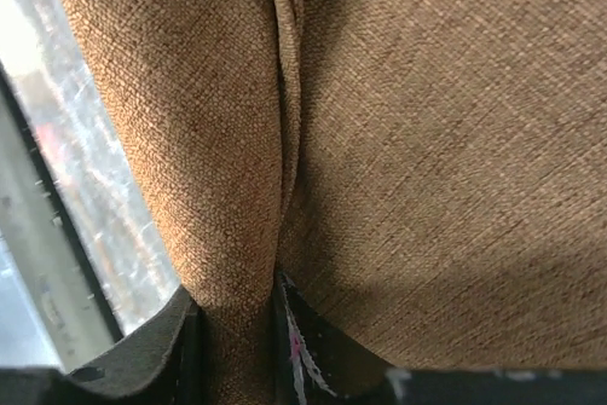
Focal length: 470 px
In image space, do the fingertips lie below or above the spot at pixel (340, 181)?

The fingertips appear below the spot at pixel (340, 181) in the photo.

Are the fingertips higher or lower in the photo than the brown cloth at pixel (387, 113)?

The fingertips are lower in the photo.

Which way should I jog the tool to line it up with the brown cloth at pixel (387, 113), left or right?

For the brown cloth at pixel (387, 113), it's right.

